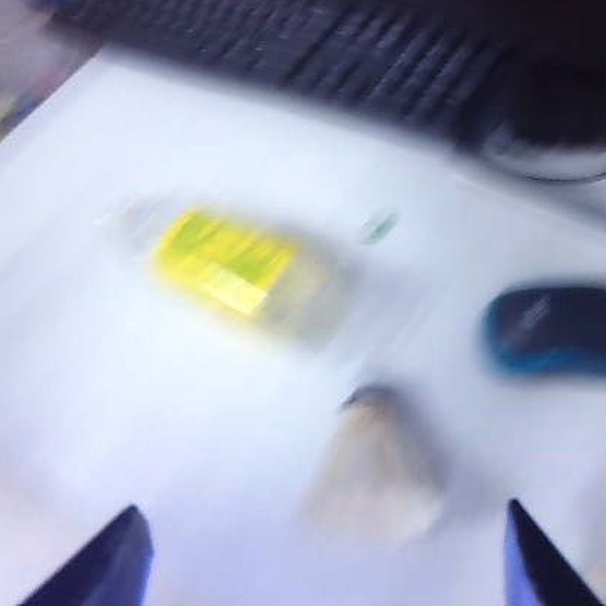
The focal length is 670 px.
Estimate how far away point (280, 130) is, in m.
0.518
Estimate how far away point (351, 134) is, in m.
0.502
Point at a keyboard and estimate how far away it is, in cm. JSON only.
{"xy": [336, 46], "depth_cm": 52.3}
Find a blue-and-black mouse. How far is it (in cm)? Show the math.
Pixel: (543, 329)
Opposite edges: (571, 372), (575, 286)
Apparent size = √((575 - 571)² + (372 - 286)²) = 86 px
True size ≈ 4.6 cm
Depth = focal length · true size / apparent size = 670 · 4.6 / 86 = 35.8 cm
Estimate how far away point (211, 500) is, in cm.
36.7
